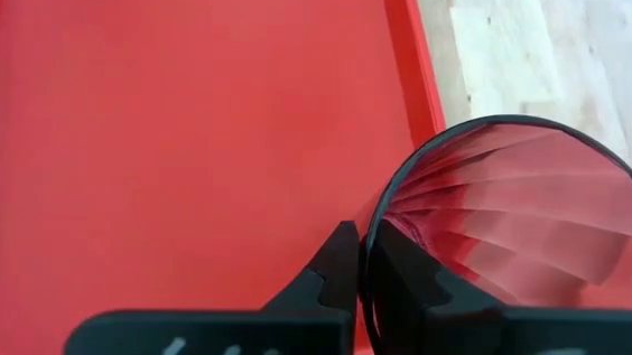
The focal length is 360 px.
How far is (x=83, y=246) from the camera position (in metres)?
0.26

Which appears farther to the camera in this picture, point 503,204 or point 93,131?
point 93,131

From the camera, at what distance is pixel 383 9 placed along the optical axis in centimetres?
30.9

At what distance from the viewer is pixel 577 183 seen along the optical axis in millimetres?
132

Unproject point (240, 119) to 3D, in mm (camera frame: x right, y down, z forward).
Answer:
(-58, -45, 281)

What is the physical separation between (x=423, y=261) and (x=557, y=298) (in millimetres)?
90

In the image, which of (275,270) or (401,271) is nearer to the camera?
(401,271)

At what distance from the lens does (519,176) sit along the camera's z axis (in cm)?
13.6

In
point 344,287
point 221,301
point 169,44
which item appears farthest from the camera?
point 169,44

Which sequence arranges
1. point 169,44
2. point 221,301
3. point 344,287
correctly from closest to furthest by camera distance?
point 344,287 → point 221,301 → point 169,44

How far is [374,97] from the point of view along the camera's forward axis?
29.2 centimetres

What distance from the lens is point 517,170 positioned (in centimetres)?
13.5

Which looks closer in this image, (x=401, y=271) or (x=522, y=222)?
(x=401, y=271)

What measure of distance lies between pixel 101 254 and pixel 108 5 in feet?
0.66

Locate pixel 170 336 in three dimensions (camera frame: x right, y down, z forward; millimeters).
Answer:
(-14, 15, 35)

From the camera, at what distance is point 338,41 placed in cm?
30.0

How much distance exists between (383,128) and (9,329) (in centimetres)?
29.3

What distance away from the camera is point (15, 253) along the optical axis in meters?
0.25

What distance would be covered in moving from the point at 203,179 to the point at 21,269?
133 millimetres

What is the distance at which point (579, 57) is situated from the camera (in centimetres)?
31.4

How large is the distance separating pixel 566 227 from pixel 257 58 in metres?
0.24

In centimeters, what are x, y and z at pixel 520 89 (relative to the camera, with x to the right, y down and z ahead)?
(17.4, -7.5, 30.3)

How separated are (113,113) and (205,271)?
0.14 meters
